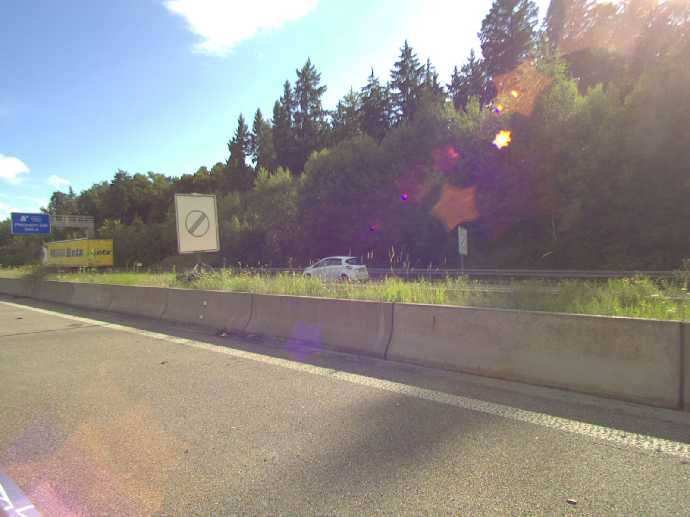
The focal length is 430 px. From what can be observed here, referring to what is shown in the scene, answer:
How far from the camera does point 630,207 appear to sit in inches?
978

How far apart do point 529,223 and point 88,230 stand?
2588 inches

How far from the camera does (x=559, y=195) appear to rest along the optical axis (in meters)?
24.0

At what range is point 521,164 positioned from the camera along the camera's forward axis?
26.9 meters

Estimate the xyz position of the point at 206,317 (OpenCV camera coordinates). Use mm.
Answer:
(-3173, 1321, 9776)

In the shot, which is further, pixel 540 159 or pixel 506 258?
pixel 506 258

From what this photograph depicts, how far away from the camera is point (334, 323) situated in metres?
7.40

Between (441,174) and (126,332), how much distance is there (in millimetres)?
22771

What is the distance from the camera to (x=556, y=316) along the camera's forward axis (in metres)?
5.22

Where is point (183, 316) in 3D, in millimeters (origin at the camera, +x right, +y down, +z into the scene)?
(-3902, 1375, 10304)

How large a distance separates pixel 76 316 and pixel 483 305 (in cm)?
1137

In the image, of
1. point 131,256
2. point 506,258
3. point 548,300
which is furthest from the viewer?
point 131,256

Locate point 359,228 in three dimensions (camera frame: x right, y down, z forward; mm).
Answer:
(1075, -2216, 32779)

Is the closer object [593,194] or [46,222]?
[593,194]

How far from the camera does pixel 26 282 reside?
19.6 meters

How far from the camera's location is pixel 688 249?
2163 cm

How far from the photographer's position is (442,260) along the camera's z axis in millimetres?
29158

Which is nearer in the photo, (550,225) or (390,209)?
(550,225)

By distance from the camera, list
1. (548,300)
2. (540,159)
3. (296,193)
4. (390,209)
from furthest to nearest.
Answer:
(296,193) > (390,209) > (540,159) > (548,300)

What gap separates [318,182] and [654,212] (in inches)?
909

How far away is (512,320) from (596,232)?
73.2 feet

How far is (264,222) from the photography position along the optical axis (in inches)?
1621

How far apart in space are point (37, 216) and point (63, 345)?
67.5 meters
